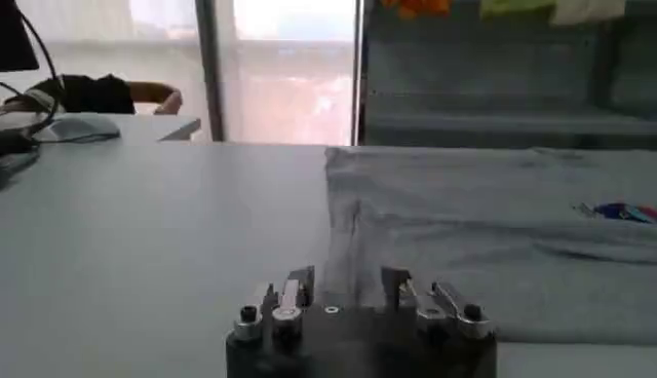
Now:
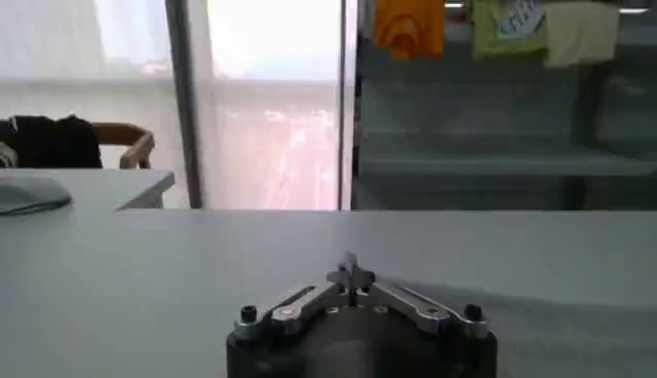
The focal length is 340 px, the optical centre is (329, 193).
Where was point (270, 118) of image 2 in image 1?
[288, 77]
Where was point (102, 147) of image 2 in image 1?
[136, 104]
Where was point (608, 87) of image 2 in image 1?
[625, 46]
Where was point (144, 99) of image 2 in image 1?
[171, 59]
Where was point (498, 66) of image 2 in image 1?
[512, 25]
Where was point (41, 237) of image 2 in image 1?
[104, 155]
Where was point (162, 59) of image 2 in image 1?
[187, 22]
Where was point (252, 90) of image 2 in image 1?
[271, 51]
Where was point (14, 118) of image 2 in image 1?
[61, 77]
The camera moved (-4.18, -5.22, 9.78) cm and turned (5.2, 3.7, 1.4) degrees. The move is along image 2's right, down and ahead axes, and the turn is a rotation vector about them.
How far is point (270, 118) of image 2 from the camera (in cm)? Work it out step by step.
In image 1: (288, 77)
Lens distortion: small
Without the rotation = (288, 77) rotated by (-5.2, -3.7, -1.4) degrees = (264, 111)
Shift in y = 111 - 118 = -7 px, too small to triangulate
Depth ≈ 151.9 cm
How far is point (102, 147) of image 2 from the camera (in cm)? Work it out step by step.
In image 1: (136, 104)
Lens distortion: small
Without the rotation = (136, 104) rotated by (-5.2, -3.7, -1.4) degrees = (108, 139)
Shift in y = 139 - 147 = -8 px, too small to triangulate
Depth ≈ 149.5 cm
